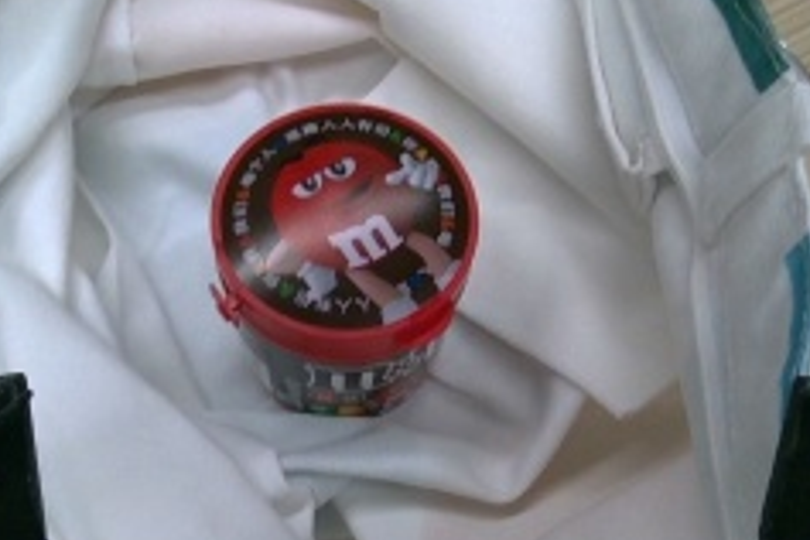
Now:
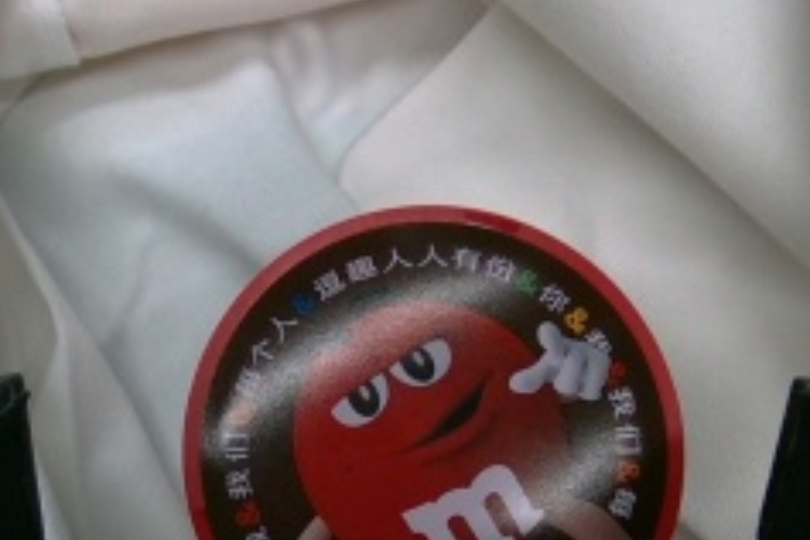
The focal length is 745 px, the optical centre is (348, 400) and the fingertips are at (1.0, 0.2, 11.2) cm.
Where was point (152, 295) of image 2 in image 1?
[171, 235]
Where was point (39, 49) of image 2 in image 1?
[113, 70]
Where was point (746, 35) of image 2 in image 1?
[539, 62]
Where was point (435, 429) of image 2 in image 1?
[345, 198]
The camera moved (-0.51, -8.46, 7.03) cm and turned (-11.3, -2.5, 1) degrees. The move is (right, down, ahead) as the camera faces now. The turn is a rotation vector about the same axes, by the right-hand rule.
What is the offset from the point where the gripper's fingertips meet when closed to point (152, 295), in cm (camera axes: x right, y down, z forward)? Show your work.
Same point in image 1: (171, 235)
Lens distortion: small
Without the rotation = (171, 235) rotated by (11.3, 2.5, -1) degrees = (190, 77)
Parallax in y = 77 - 295 = -218 px
Pixels from centre = 77 - 400 = -323 px
Depth = (focal length * move down - pixels from centre * move ahead) / parallax = (745 * (-8.46) - (-323) * 7.03) / (-218) = (-6302.7 - (-2270.69)) / (-218) = -4032.01 / (-218) = 18.5 cm
Right of the camera = (x - centre x) * depth / focal length = (152 - 348) * 18.5 / 745 = -4.9 cm
Down from the camera = (y - centre y) * depth / focal length = (295 - 400) * 18.5 / 745 = -2.6 cm
Offset = (right, down, depth) - fingertips = (-4.9, -2.6, 18.5) - (1.0, 0.2, 11.2) = (-5.9, -2.8, 7.3) cm
Would the fingertips close on that exact spot? no
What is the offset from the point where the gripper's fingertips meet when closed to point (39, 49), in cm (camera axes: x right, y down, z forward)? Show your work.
Same point in image 1: (113, 70)
Lens distortion: small
Without the rotation = (113, 70) rotated by (11.3, 2.5, -1) degrees = (116, -114)
Parallax in y = -114 - 49 = -163 px
Pixels from centre = -114 - 400 = -514 px
Depth = (focal length * move down - pixels from centre * move ahead) / parallax = (745 * (-8.46) - (-514) * 7.03) / (-163) = (-6302.7 - (-3613.42)) / (-163) = -2689.28 / (-163) = 16.5 cm
Right of the camera = (x - centre x) * depth / focal length = (39 - 348) * 16.5 / 745 = -6.8 cm
Down from the camera = (y - centre y) * depth / focal length = (49 - 400) * 16.5 / 745 = -7.8 cm
Offset = (right, down, depth) - fingertips = (-6.8, -7.8, 16.5) - (1.0, 0.2, 11.2) = (-7.8, -8.0, 5.3) cm
Would the fingertips close on that exact spot? no
